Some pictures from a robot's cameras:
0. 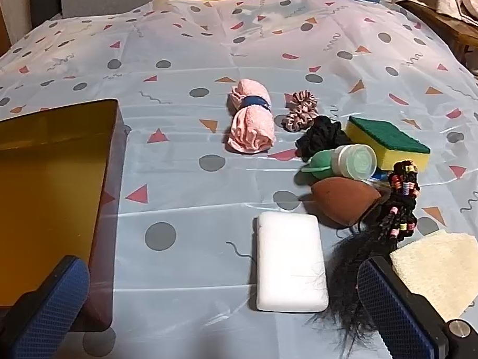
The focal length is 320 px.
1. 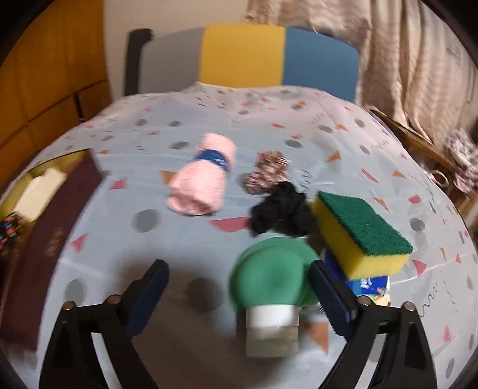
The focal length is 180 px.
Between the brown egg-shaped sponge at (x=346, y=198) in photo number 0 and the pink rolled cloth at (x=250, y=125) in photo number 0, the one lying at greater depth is the pink rolled cloth.
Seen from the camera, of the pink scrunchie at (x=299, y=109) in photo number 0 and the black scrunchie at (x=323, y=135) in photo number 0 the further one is the pink scrunchie.
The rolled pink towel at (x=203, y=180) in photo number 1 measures 51 millimetres across.
